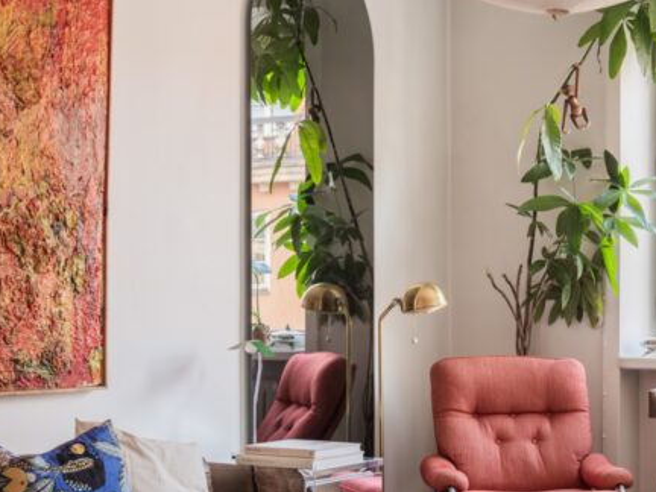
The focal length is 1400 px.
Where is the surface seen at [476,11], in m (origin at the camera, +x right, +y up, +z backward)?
(0.70, 1.11, -6.65)

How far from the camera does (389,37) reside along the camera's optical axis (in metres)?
6.21

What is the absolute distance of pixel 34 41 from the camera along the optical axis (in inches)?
177

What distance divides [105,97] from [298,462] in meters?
1.41

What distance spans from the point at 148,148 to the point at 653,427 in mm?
2772

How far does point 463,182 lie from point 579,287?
829 mm

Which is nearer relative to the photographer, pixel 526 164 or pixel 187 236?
pixel 187 236

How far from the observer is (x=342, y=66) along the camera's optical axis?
583 cm

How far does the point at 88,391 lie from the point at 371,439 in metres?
1.51

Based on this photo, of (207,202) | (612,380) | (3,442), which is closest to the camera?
(3,442)

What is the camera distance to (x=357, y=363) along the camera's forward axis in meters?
5.79

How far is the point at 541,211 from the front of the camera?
630 centimetres

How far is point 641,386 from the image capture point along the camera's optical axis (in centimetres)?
634

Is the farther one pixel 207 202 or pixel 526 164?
pixel 526 164

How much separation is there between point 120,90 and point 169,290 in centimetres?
71

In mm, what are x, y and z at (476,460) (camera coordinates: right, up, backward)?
(605, -882, -5700)

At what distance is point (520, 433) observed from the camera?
5859mm

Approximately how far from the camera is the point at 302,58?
5.67 m

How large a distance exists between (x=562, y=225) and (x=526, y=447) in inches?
39.5

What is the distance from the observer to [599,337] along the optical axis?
6259mm

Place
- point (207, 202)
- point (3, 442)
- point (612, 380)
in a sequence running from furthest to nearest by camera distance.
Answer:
point (612, 380) > point (207, 202) > point (3, 442)

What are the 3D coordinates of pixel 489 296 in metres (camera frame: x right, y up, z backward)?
(0.76, -0.24, -6.55)

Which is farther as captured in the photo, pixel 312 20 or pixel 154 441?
pixel 312 20
